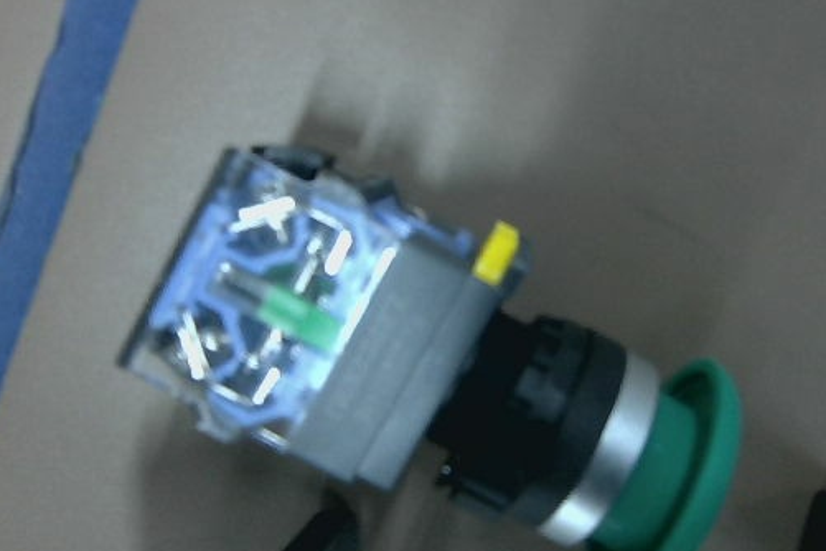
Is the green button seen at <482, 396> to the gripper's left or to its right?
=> Left
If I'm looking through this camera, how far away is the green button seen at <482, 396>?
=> 10.1 cm
